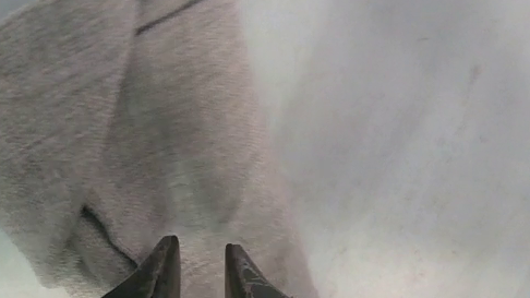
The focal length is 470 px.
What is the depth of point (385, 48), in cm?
21.1
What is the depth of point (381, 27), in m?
0.20
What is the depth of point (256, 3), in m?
0.16
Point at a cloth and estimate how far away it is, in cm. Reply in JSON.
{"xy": [87, 114], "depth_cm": 13.1}
